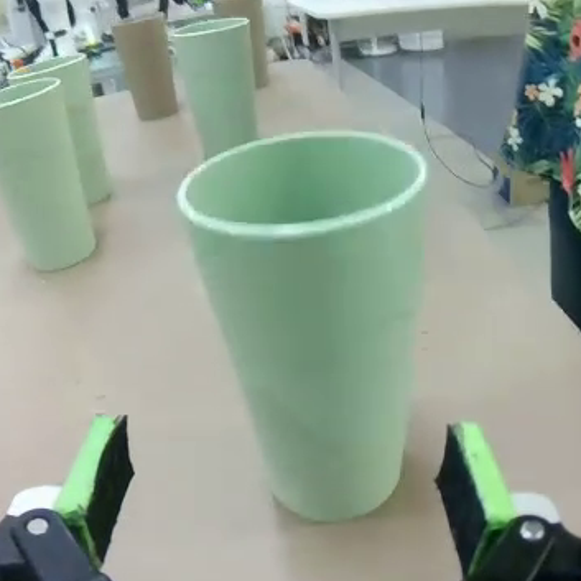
toward the green cup near 274,272, the camera-relative depth direction for the mint cup near 216,56: closer
To reach the green cup near 274,272, the tan-brown cup near 142,45 would have to move horizontally in the image, toward the right.
Pushing the green cup near 274,272 to the tan-brown cup near 142,45 moves it, in depth from the camera, farther
Sliding the mint cup near 216,56 over to the green cup near 274,272 would move it in the image in this vertical direction: down.
In this shot, the vertical image direction of the tan-brown cup near 142,45 with respect to the green cup near 274,272 is up.
